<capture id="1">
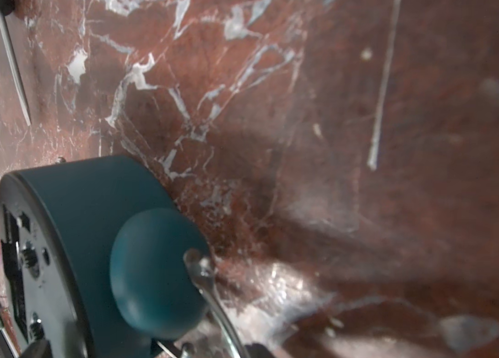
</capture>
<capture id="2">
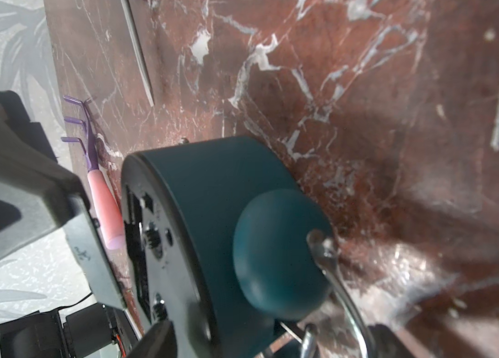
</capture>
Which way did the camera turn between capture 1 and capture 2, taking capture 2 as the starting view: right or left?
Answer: right
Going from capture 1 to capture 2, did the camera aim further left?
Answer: yes
